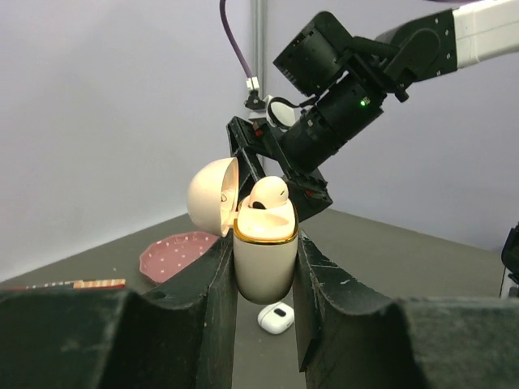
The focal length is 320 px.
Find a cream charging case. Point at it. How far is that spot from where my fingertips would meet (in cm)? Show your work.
Where the fingertips would meet: at (265, 235), depth ≈ 14.9 cm
Cream charging case: at (265, 234), depth ≈ 10.1 cm
Forward = object depth − fingertip depth = 10.1 − 14.9 = -4.8 cm
Right of the fingertips ≈ 0.0 cm
Down from the fingertips ≈ -0.7 cm
Straight-line distance = √(forward² + right² + down²) = √((-4.8)² + 0.0² + (-0.7)²) = 4.9 cm
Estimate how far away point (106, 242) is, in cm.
73.9
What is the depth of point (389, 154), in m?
0.814
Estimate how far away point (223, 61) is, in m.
0.896
